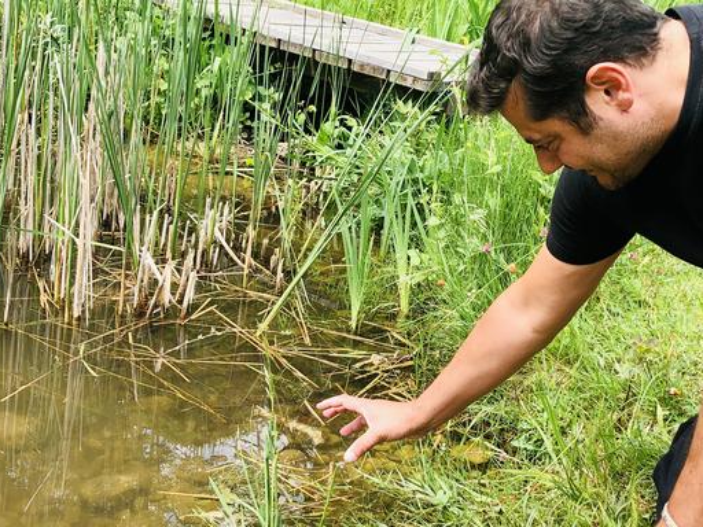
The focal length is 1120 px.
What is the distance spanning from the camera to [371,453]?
2.78m

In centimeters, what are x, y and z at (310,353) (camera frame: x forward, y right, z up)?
(326, -12, -26)

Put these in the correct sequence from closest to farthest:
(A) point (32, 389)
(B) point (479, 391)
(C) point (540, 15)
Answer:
1. (C) point (540, 15)
2. (B) point (479, 391)
3. (A) point (32, 389)

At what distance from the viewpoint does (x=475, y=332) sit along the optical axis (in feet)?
7.36

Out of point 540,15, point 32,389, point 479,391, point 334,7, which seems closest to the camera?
point 540,15

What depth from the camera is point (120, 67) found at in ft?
10.0

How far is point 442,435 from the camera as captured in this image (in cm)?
280

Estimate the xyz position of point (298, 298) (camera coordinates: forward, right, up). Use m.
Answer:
(3.45, -0.16, -0.11)

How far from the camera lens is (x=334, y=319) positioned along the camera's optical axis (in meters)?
3.44

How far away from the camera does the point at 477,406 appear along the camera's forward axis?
9.42ft

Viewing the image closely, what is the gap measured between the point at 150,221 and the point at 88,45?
0.58 meters

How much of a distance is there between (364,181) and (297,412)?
651 mm

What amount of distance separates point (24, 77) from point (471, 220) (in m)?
1.30

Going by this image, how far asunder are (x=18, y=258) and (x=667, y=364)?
193 cm

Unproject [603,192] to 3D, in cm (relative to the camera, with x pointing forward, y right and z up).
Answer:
(202, 46, 13)

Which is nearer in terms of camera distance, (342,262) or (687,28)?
(687,28)

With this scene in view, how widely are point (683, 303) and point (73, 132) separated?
5.94 ft

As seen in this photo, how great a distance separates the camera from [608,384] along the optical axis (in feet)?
9.13

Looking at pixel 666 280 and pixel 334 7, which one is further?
pixel 334 7

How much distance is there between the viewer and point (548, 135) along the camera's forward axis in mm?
1850

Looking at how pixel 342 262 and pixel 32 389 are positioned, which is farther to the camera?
pixel 342 262

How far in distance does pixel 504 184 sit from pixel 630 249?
491 mm

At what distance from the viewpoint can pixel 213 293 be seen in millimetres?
3508
